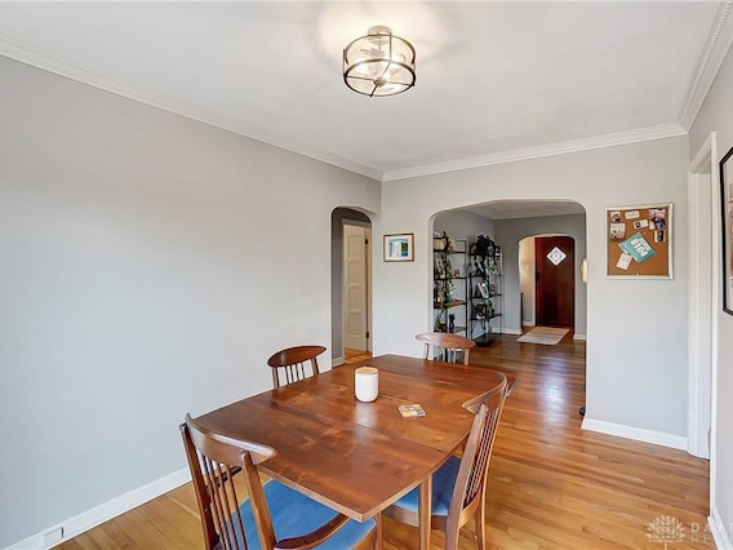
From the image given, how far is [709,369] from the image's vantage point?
2.65 m

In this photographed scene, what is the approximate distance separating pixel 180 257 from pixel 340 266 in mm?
3032

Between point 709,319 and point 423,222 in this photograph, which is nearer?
point 709,319

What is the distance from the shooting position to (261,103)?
8.33 feet

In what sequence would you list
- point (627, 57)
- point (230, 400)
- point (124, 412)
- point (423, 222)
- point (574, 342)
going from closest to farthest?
1. point (627, 57)
2. point (124, 412)
3. point (230, 400)
4. point (423, 222)
5. point (574, 342)

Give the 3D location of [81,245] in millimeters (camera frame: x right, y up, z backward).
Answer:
(-1525, 156, -2104)

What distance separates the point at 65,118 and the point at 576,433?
4.09 m

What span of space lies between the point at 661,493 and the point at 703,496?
238mm

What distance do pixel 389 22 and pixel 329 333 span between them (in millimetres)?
2717

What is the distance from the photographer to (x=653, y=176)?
2.92 m

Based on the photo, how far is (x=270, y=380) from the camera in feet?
10.3

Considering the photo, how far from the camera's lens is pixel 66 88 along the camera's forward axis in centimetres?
206

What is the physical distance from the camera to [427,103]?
2513 mm

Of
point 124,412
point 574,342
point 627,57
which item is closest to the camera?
point 627,57

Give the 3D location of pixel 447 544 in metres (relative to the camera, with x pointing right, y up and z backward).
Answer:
(0.30, -1.00, -1.42)

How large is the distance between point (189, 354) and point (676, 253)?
361cm

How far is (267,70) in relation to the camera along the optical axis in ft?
6.89

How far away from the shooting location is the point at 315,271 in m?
3.58

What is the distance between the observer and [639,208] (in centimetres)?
297

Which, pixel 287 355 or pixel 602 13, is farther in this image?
pixel 287 355

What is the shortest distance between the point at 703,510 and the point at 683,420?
2.96 ft

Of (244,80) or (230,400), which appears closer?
(244,80)

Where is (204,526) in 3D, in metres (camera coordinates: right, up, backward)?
(-0.55, -0.86, -1.33)
